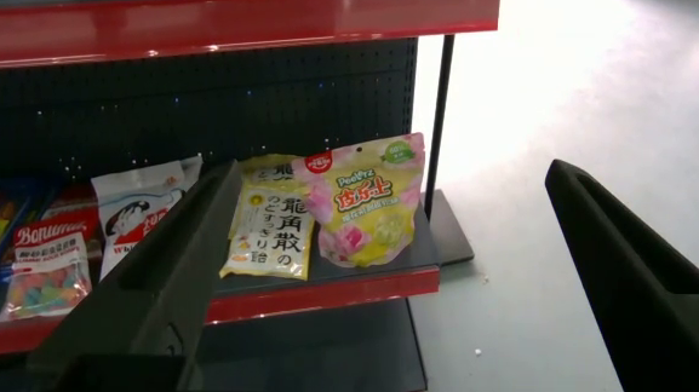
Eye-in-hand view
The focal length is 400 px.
### Quick one: the surface at (46,180) nearer the lens than the surface at (23,266)?
A) Yes
B) No
B) No

### If you measured from the camera, how much farther would the surface at (441,120) be than the surface at (372,81)?
A) 11.2 centimeters
B) 53.5 centimeters
C) 24.4 centimeters
C) 24.4 centimeters

### camera to the surface at (93,363) distance pls
A) 6.6 centimeters
B) 10.6 centimeters
A) 6.6 centimeters

### How much is the distance from the surface at (599,242) to the surface at (46,180)?
A) 89.7 centimeters
B) 412.9 centimeters
C) 192.4 centimeters
A) 89.7 centimeters

### For the surface at (599,242) and the surface at (21,87), whose distance to the camera is larger?
A) the surface at (21,87)
B) the surface at (599,242)
A) the surface at (21,87)

